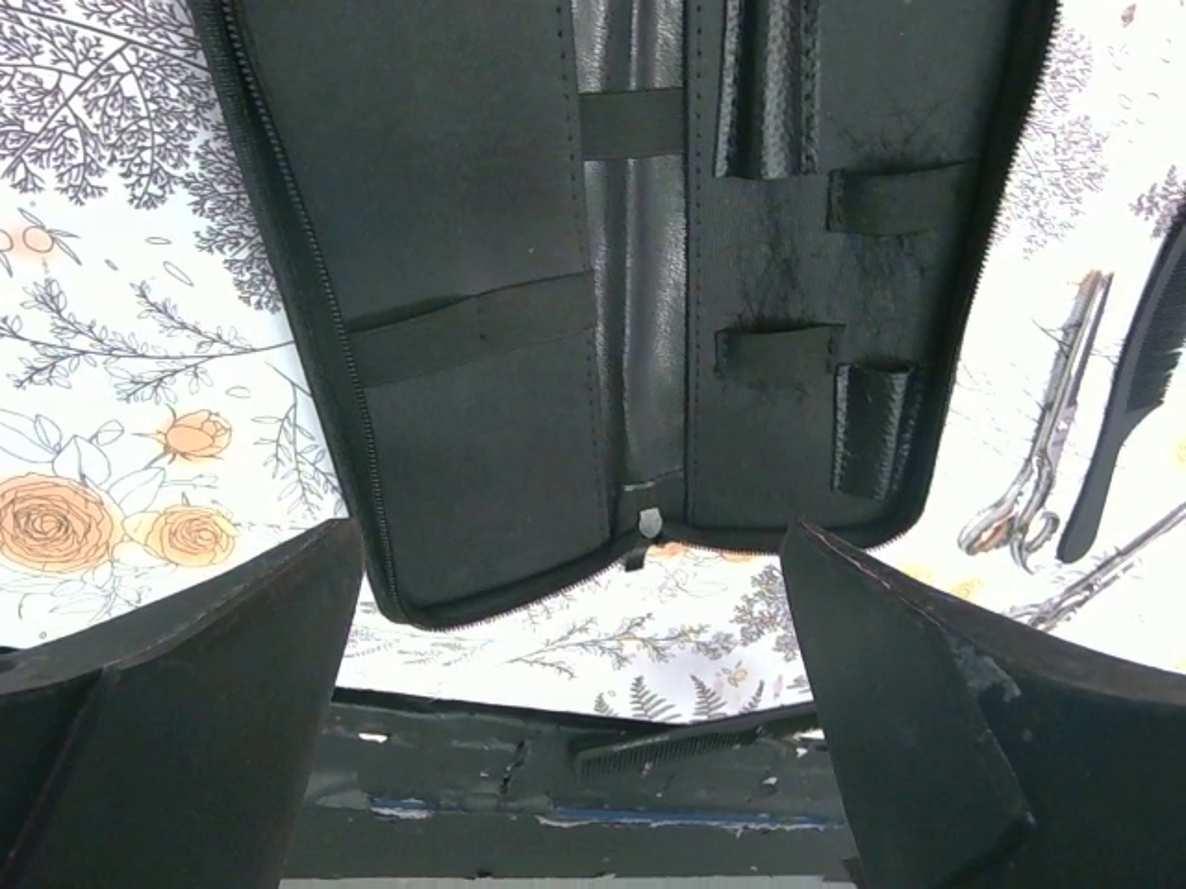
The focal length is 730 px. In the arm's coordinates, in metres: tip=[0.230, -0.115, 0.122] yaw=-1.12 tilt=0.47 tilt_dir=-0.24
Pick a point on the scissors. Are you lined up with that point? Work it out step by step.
Scissors: at (997, 526)
Where the gripper would land: (484, 365)
Gap right in the picture: about 0.250 m
Gap up in the picture: about -0.120 m
Picture right, in the arm's axes = (cos(yaw), sin(yaw)) = (cos(-1.12), sin(-1.12)) = (0.436, -0.900)
Picture up, in the arm's axes = (-sin(yaw), cos(yaw)) = (0.900, 0.436)
Move = gap right * picture right + gap up * picture up = 0.250 * (0.436, -0.900) + (-0.120) * (0.900, 0.436) = (0.001, -0.277) m
New position = tip + move = (0.230, -0.115) + (0.001, -0.277) = (0.231, -0.392) m
Distance to move = sqrt(0.001^2 + (-0.277)^2) = 0.277 m
Lined up (within 0.02 m)? 0.277 >= 0.02, so no
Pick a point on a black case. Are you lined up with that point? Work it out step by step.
Black case: at (627, 267)
Where the gripper would land: (484, 365)
Gap right in the picture: about 0.047 m
Gap up in the picture: about 0.026 m
Picture right, in the arm's axes = (cos(yaw), sin(yaw)) = (cos(-1.12), sin(-1.12)) = (0.436, -0.900)
Picture up, in the arm's axes = (-sin(yaw), cos(yaw)) = (0.900, 0.436)
Move = gap right * picture right + gap up * picture up = 0.047 * (0.436, -0.900) + 0.026 * (0.900, 0.436) = (0.044, -0.031) m
New position = tip + move = (0.230, -0.115) + (0.044, -0.031) = (0.274, -0.146) m
Distance to move = sqrt(0.044^2 + (-0.031)^2) = 0.054 m
Lined up (within 0.02 m)? 0.054 >= 0.02, so no
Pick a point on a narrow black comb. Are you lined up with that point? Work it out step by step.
Narrow black comb: at (1151, 352)
Where the gripper would land: (484, 365)
Gap right in the picture: about 0.298 m
Gap up in the picture: about -0.031 m
Picture right, in the arm's axes = (cos(yaw), sin(yaw)) = (cos(-1.12), sin(-1.12)) = (0.436, -0.900)
Picture up, in the arm's axes = (-sin(yaw), cos(yaw)) = (0.900, 0.436)
Move = gap right * picture right + gap up * picture up = 0.298 * (0.436, -0.900) + (-0.031) * (0.900, 0.436) = (0.102, -0.282) m
New position = tip + move = (0.230, -0.115) + (0.102, -0.282) = (0.332, -0.397) m
Distance to move = sqrt(0.102^2 + (-0.282)^2) = 0.300 m
Lined up (within 0.02 m)? 0.300 >= 0.02, so no
